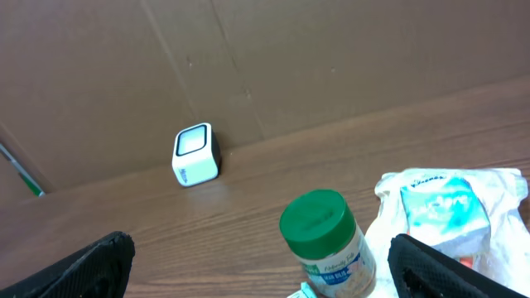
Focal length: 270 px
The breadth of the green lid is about 2.4 in.
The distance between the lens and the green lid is 9.2 in.
